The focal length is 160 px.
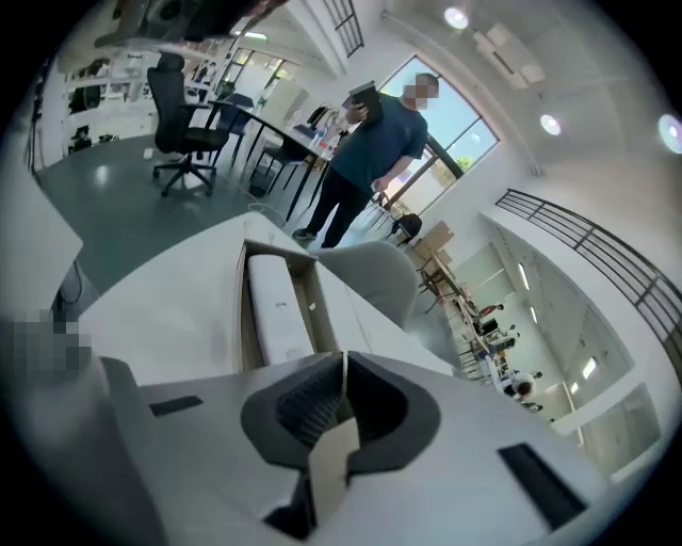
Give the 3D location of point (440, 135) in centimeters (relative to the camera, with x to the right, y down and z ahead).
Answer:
(249.3, -361.3, 307.1)

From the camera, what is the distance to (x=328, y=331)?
6.95 inches

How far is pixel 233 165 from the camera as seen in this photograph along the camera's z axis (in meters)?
1.488

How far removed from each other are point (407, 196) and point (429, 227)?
1.125 metres

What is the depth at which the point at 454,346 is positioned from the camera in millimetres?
2773

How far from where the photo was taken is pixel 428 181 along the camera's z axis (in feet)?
12.487

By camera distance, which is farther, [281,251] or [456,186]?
[456,186]

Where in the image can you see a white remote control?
(275, 308)

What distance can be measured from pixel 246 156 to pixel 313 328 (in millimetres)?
2687

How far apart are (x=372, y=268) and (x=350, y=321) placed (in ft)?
1.052

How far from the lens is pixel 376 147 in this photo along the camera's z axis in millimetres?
913

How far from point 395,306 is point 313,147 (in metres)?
1.413

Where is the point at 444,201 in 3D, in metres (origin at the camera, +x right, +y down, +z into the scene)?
(2.784, -2.044, 3.864)

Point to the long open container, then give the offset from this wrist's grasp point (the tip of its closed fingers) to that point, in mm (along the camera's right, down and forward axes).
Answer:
(315, 300), offset (-31, -19, 101)

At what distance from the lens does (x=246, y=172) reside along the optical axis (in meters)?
1.584

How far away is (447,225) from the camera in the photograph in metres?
4.199

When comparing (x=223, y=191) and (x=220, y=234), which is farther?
(x=223, y=191)

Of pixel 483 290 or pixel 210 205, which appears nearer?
pixel 210 205

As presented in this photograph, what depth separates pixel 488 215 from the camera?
11.242 feet
